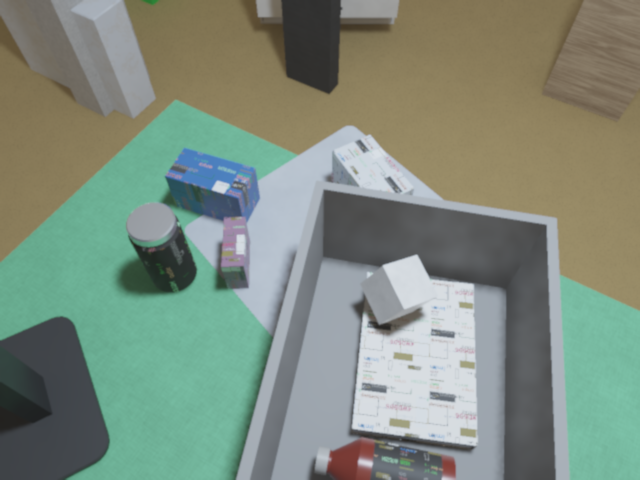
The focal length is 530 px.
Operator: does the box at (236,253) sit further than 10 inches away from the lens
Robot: yes
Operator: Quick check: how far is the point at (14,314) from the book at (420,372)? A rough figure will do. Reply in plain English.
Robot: 23 inches or so.
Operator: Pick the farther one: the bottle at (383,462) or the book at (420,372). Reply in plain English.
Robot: The book, it's more distant.
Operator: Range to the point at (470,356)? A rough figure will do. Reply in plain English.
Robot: Depth: 27 inches.
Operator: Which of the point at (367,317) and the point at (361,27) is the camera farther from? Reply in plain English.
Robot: The point at (361,27) lies farther out.
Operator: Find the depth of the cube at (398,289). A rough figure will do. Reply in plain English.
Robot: The cube at (398,289) sits about 26 inches away.
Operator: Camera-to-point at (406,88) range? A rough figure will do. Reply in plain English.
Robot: Maybe 84 inches.
